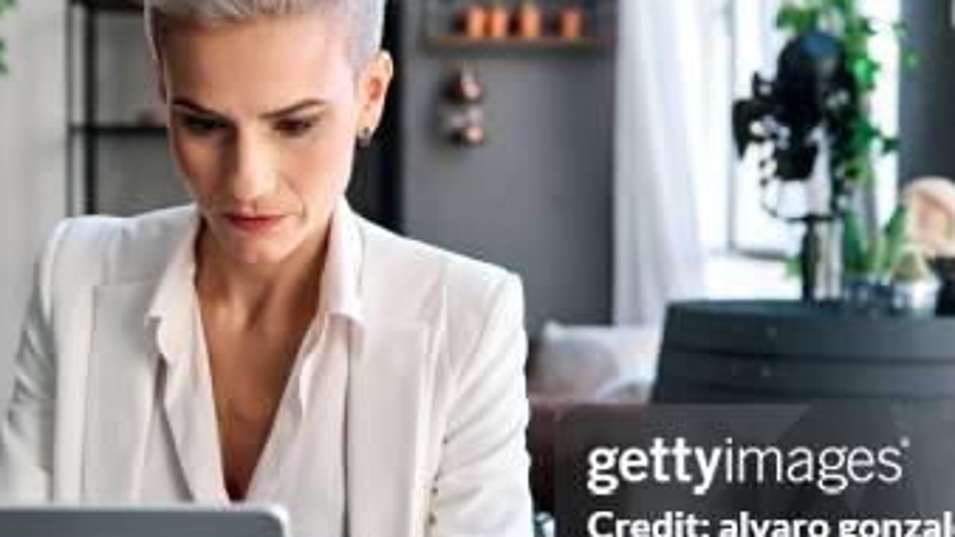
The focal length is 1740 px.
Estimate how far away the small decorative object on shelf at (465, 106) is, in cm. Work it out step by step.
Endpoints: (461, 65), (468, 148)
True span ≈ 30.4 cm
Apparent span = √((468 − 461)² + (148 − 65)²) = 83 px
Depth = focal length × true span / apparent span = 1740 × 30.4 / 83 = 637.3 cm
